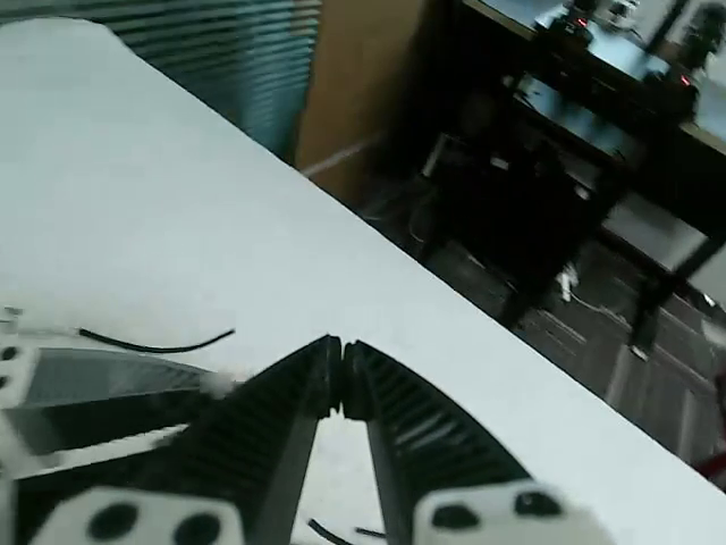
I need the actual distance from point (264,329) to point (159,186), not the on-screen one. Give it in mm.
I'd say 213 mm.
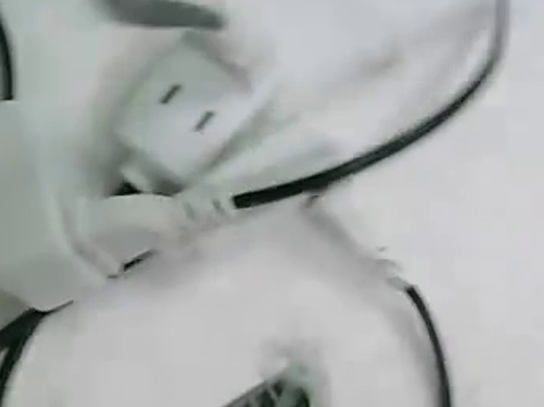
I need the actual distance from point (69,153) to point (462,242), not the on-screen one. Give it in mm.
I'd say 114 mm.
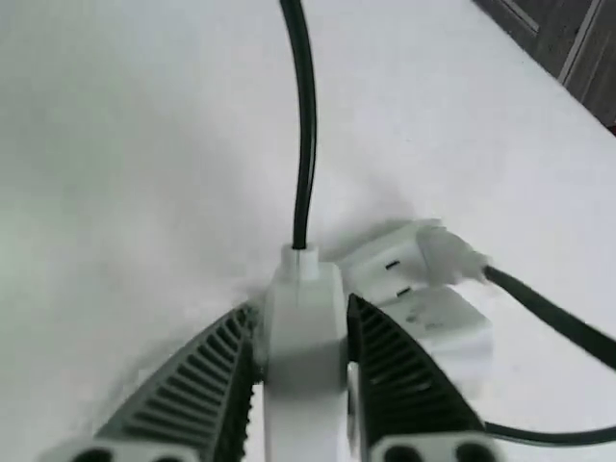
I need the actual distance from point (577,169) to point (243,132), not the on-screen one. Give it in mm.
I'd say 155 mm.
